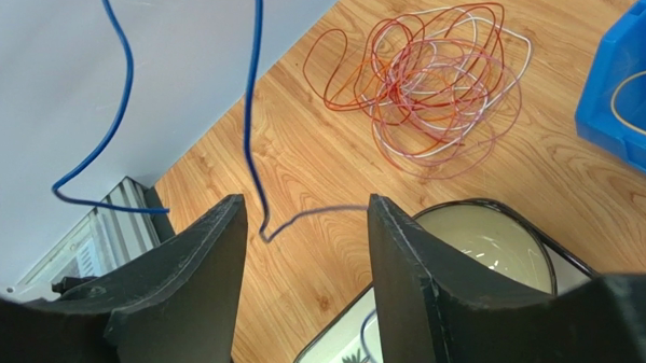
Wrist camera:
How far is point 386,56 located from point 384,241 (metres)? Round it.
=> ~0.50 metres.
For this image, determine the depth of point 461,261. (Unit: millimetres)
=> ~93 millimetres.
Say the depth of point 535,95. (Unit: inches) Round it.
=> ~18 inches.
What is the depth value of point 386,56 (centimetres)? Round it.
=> ~58 centimetres.
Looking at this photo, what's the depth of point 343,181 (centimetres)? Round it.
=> ~53 centimetres.
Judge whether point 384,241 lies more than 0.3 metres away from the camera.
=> No.
